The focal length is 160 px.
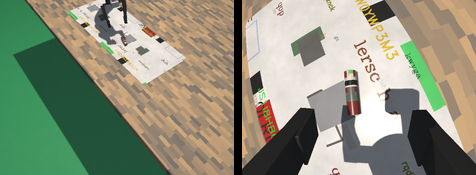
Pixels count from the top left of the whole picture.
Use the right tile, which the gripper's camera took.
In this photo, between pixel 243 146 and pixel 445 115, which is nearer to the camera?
pixel 445 115

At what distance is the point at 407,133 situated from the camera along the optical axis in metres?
0.163

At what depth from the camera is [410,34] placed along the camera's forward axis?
7.05 inches

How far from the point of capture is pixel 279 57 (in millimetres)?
212

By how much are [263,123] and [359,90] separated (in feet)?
0.522

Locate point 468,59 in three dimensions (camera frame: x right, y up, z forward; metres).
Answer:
(0.138, 0.035, 0.159)

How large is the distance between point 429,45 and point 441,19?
46 millimetres

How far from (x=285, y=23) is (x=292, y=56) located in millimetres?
68

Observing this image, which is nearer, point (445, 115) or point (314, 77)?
point (445, 115)

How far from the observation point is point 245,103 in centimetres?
21.8

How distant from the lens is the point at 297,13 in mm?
218

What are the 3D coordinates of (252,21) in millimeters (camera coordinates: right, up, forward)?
(-217, 133, 244)

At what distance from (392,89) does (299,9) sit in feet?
0.636

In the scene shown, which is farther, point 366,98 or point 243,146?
point 243,146

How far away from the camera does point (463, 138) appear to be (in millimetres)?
149

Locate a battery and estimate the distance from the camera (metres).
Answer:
(352, 92), 0.168 metres

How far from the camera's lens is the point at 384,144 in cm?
16.7

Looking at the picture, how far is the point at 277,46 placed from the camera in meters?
0.216
